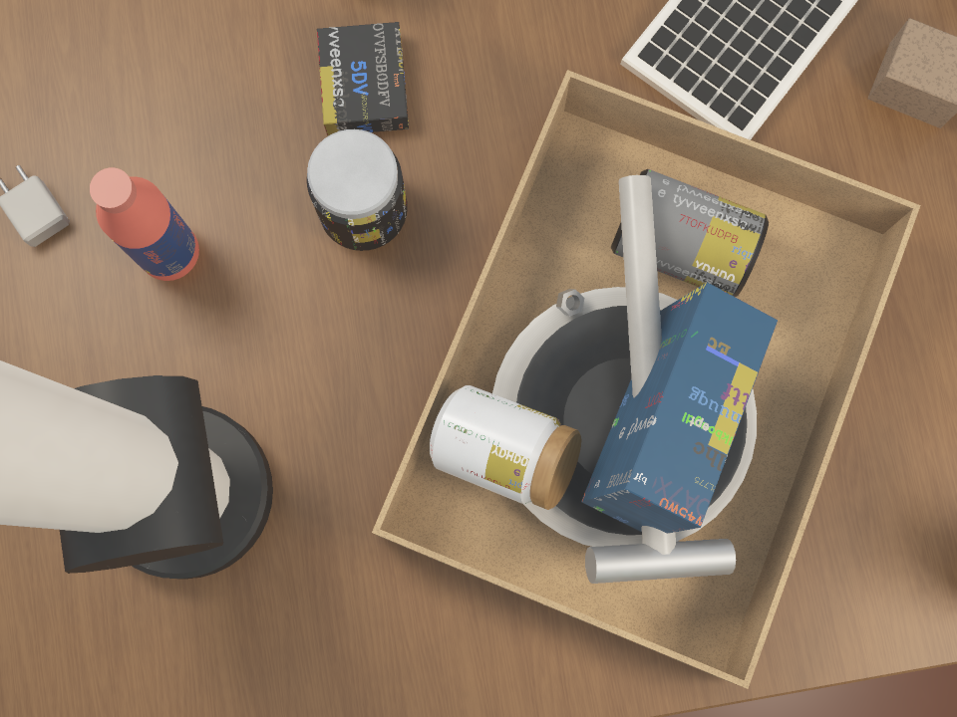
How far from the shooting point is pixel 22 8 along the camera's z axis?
1066mm

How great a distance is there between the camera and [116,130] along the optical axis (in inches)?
41.16

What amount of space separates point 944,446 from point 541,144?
0.41 m

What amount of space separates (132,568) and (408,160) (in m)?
0.41

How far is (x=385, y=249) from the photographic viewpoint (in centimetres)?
102.7

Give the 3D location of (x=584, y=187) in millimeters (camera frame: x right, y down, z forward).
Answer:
(91, -146, 1034)

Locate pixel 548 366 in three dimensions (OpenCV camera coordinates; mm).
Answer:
(57, 7, 985)

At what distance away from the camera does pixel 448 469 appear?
0.93 metres

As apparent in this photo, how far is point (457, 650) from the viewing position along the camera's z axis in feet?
3.17

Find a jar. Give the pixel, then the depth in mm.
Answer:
[504, 447], 896 mm

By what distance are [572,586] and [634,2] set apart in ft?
1.67

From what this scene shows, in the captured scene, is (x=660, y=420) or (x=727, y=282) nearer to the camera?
(x=660, y=420)

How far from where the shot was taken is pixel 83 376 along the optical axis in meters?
1.01

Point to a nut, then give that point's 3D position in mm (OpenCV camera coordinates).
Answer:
[577,302], at (81, -46, 989)

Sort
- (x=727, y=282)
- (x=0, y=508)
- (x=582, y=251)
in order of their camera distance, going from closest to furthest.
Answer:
(x=0, y=508), (x=727, y=282), (x=582, y=251)

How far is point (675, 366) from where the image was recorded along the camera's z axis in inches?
34.13

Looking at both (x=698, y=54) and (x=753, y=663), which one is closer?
(x=753, y=663)

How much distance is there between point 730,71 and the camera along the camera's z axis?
3.421ft

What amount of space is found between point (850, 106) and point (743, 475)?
0.34 meters
